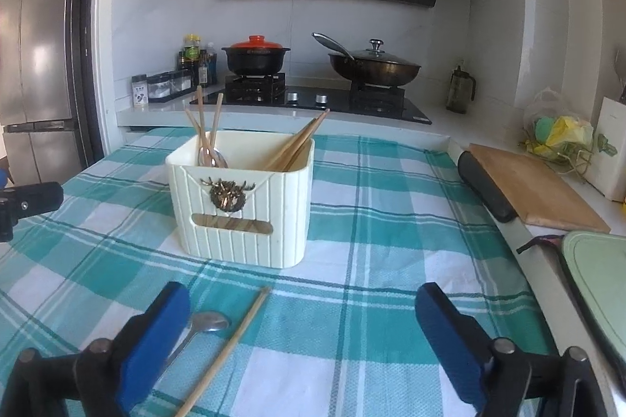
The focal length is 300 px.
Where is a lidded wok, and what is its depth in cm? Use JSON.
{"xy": [373, 66], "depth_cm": 81.4}
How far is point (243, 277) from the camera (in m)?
0.33
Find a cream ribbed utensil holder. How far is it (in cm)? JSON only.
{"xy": [241, 203], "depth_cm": 30.0}
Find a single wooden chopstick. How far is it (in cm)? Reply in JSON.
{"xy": [215, 366], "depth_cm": 22.0}
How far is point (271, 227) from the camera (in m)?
0.32
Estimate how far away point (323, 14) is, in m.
1.09
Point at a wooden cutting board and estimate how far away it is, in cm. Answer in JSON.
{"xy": [534, 188], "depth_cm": 39.6}
